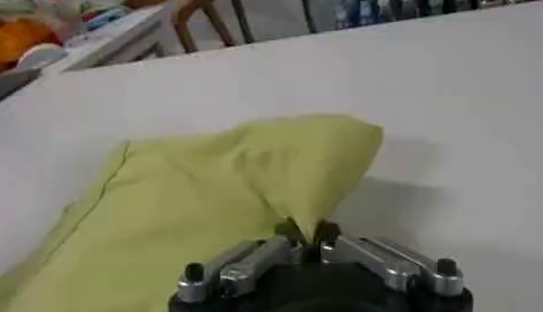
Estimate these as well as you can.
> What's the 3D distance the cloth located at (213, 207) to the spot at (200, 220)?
0.5in
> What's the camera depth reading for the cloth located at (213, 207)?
11.4in
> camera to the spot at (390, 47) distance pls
16.5in
